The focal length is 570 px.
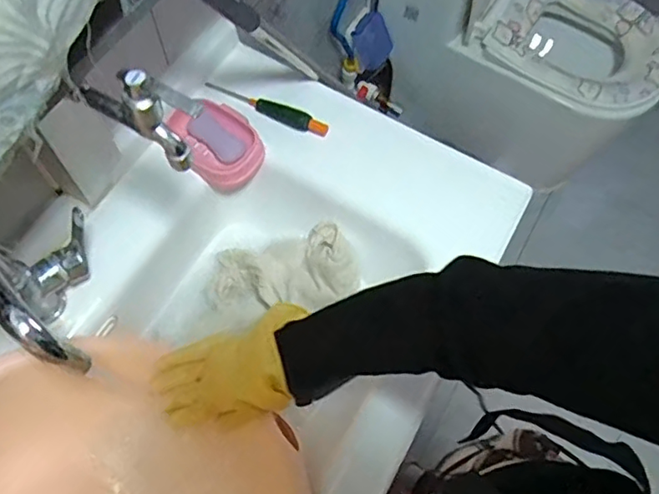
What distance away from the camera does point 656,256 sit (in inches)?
69.20

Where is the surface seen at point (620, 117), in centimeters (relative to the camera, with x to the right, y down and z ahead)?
(66.1, -29.4, 130.2)

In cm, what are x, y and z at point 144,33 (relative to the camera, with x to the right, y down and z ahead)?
(-24.5, -28.4, 76.3)

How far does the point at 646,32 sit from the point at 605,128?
0.248 meters

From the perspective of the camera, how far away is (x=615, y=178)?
165.9cm

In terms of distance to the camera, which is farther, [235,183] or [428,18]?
[428,18]

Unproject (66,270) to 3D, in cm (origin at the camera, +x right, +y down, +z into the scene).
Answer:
(-29.4, 2.7, 64.1)

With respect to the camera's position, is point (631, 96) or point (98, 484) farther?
point (631, 96)

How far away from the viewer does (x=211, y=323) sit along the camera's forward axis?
811 millimetres

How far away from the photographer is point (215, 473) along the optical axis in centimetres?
65.8

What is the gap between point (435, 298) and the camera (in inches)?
17.44

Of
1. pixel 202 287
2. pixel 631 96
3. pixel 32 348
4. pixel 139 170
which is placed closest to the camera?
pixel 32 348

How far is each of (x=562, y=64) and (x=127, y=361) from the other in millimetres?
1304

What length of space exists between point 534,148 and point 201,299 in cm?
110.5

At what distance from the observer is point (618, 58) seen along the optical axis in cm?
143.1

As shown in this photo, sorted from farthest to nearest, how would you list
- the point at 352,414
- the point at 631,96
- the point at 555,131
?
the point at 555,131
the point at 631,96
the point at 352,414

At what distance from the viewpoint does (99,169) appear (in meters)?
0.704

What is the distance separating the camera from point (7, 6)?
1.018 ft

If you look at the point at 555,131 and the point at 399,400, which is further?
the point at 555,131

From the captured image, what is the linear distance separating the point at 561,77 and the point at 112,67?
97.2 cm

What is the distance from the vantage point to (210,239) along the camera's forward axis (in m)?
0.811

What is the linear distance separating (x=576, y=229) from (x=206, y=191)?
133.3 cm

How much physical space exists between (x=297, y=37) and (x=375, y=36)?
1.008ft
